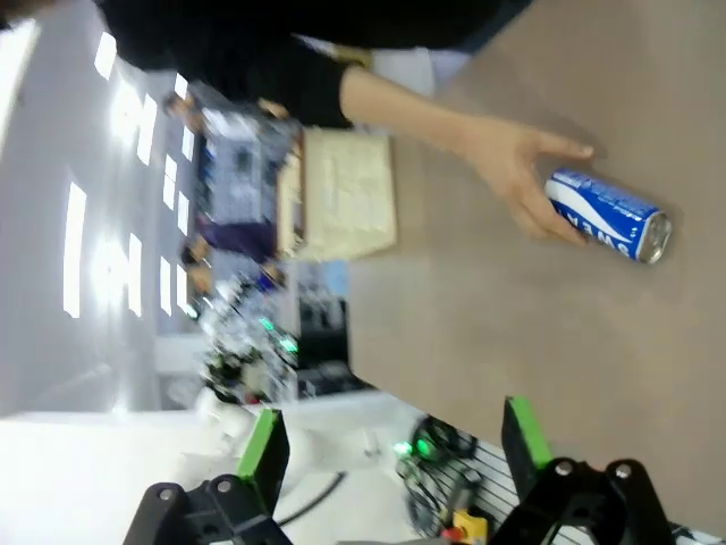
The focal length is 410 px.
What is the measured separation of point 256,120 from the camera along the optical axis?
3.51m

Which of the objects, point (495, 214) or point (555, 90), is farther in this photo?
point (495, 214)

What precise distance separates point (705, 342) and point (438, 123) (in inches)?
13.34

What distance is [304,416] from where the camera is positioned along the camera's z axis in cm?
182.0

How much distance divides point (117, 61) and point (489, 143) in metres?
4.63

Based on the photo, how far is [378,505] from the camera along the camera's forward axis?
1.94 metres

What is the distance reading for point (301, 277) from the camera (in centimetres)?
366.2

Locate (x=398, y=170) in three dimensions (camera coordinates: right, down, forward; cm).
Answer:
(6.3, -23.3, 83.6)

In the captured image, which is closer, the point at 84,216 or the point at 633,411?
the point at 633,411

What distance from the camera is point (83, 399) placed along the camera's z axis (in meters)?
2.58

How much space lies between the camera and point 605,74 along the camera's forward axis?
0.32 m

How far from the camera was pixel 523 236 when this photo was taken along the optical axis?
471mm

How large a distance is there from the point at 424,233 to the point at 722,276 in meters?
0.53

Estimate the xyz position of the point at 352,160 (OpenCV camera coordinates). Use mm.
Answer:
(-34, -252, 827)

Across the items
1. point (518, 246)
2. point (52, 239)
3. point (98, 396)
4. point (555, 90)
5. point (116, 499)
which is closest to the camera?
point (555, 90)

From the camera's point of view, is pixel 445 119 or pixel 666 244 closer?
pixel 666 244

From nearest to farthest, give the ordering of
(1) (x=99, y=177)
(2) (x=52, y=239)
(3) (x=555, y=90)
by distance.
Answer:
(3) (x=555, y=90)
(2) (x=52, y=239)
(1) (x=99, y=177)

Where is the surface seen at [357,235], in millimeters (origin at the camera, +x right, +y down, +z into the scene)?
(-22, -94, 828)

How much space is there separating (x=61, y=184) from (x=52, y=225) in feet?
1.17

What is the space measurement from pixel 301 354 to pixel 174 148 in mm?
4859

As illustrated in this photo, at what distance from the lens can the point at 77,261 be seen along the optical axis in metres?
2.77

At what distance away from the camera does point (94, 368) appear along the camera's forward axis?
2921 mm

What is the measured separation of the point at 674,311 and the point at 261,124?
3819mm
